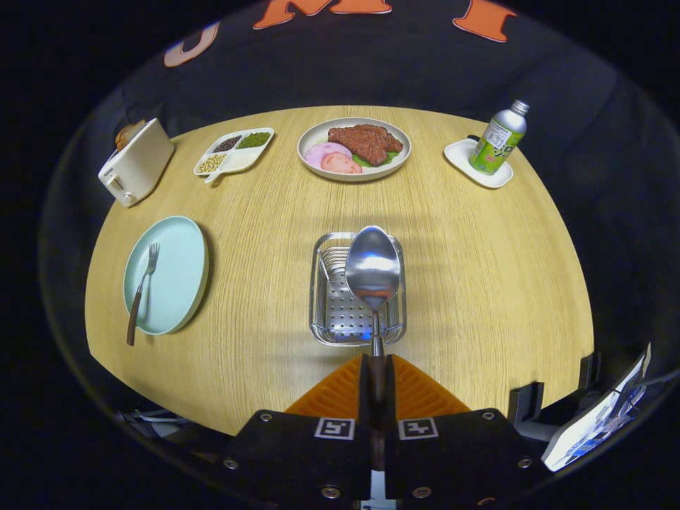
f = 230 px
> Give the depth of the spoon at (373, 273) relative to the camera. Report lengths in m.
0.160 m
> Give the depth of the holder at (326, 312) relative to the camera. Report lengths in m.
0.261 m
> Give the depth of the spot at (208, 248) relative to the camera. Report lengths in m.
0.332 m
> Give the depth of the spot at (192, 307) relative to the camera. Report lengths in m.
0.262 m
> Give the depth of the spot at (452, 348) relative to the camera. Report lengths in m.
0.241 m
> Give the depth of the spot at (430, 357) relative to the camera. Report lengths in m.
0.239 m
